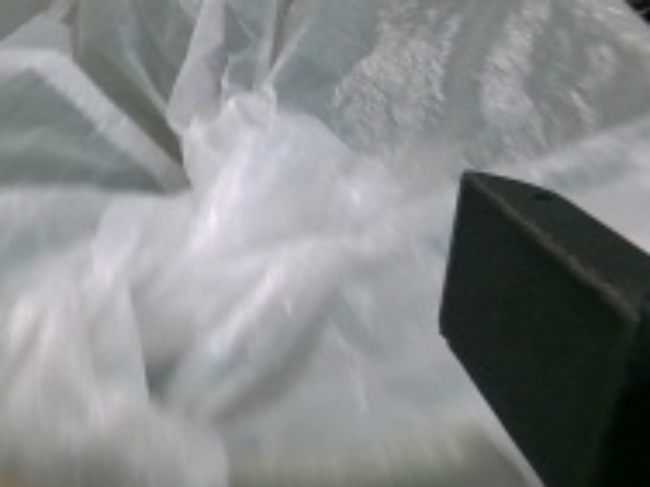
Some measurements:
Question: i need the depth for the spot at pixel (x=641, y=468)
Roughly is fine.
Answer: 9 cm

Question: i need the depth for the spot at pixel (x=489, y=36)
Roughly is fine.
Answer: 23 cm

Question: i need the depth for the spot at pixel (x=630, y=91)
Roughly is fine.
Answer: 21 cm

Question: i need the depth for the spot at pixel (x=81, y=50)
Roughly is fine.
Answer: 23 cm

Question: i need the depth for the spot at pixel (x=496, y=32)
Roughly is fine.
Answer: 23 cm

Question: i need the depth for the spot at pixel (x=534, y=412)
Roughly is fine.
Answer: 10 cm

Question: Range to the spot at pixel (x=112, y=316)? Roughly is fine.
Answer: 15 cm

